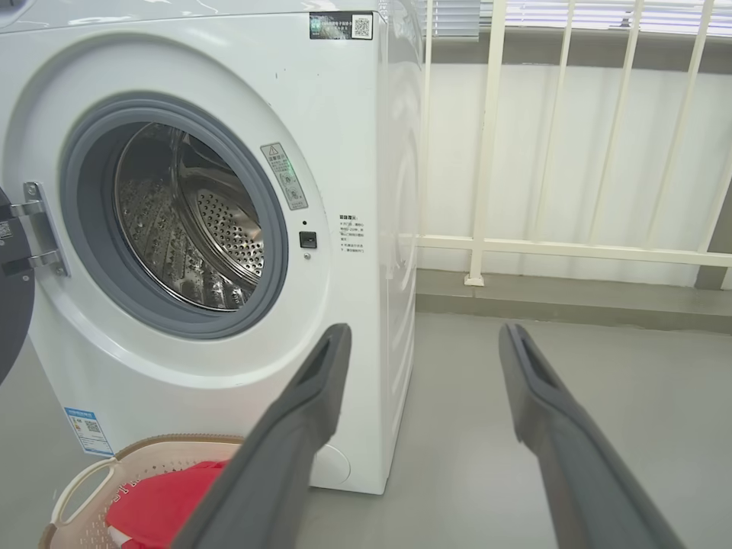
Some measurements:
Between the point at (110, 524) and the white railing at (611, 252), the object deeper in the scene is the white railing at (611, 252).
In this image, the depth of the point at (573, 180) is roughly 1.172 m.
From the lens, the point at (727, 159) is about 1.046 m away.
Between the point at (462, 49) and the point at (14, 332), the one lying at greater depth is the point at (462, 49).
